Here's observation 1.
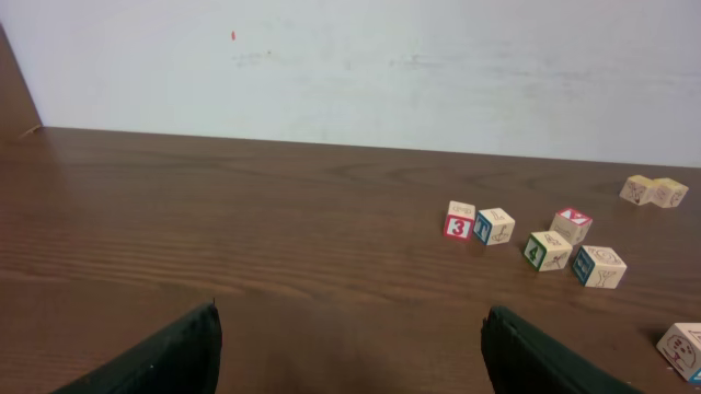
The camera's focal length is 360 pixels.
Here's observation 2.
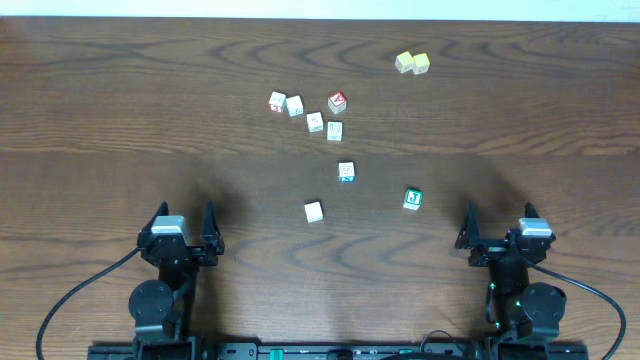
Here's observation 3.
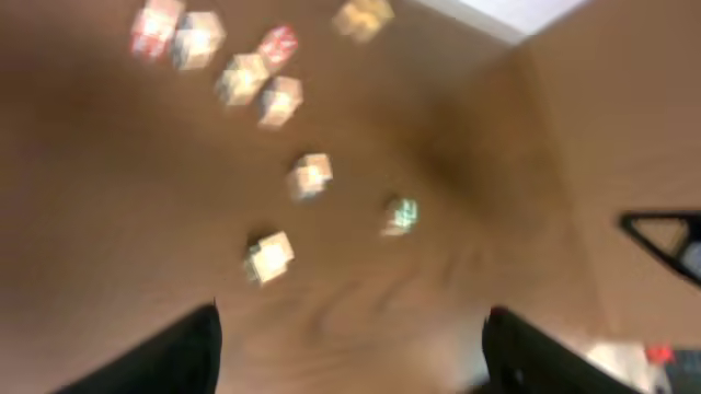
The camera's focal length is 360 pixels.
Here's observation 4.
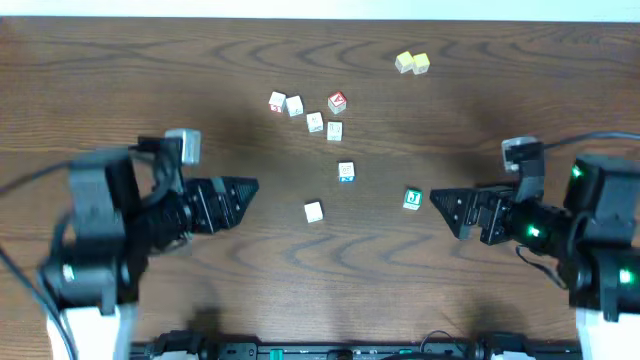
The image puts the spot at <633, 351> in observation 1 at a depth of 285 millimeters.
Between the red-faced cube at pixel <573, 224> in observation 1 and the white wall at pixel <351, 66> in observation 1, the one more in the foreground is the red-faced cube.
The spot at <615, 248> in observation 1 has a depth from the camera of 407 millimeters.
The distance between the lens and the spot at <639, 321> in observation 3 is 807 millimeters.
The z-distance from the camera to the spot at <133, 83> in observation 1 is 597 millimeters.
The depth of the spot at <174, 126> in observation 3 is 367 millimeters.
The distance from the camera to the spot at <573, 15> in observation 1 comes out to 513 millimeters.
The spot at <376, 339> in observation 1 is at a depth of 284 millimeters.
